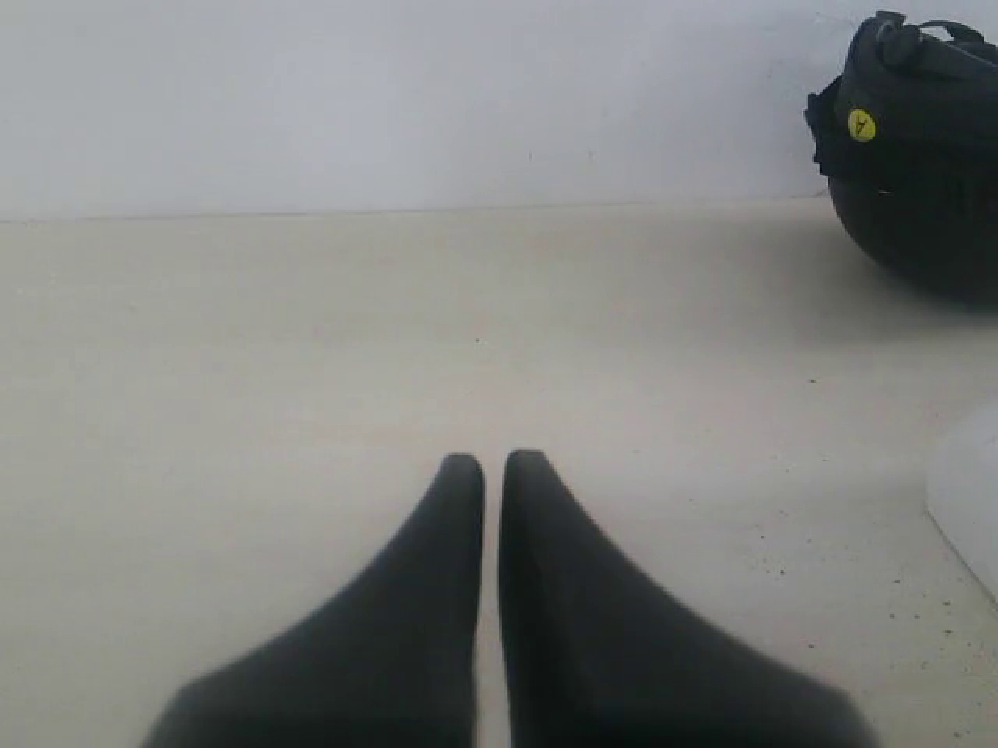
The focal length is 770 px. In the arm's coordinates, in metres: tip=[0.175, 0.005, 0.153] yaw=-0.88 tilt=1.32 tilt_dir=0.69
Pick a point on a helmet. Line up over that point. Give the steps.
Helmet: pixel (902, 125)
Spot straight below the gripper: below the picture
Error right in the picture ≈ 0.233 m
Error up in the picture ≈ 0.355 m
Picture right, in the arm's axes = (cos(yaw), sin(yaw)) = (cos(-0.88), sin(-0.88)) = (0.637, -0.771)
Picture up, in the arm's axes = (-sin(yaw), cos(yaw)) = (0.771, 0.637)
Move = error right · picture right + error up · picture up = 0.233 · (0.637, -0.771) + 0.355 · (0.771, 0.637) = (0.422, 0.046) m
Target = tip + move = (0.175, 0.005) + (0.422, 0.046) = (0.597, 0.051) m
Distance to move = √(0.422² + 0.046²) = 0.424 m
Lined up before the move (within 0.02 m)? 0.424 ≥ 0.02, so no
